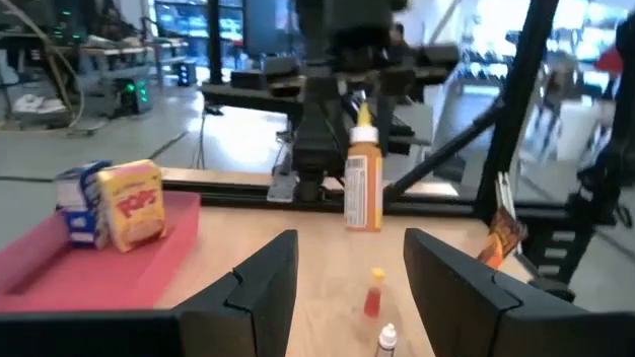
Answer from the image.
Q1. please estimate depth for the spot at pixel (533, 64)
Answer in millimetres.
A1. Approximately 549mm.

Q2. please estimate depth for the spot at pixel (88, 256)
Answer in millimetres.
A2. Approximately 487mm.

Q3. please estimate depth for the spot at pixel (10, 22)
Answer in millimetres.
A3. Approximately 3421mm.

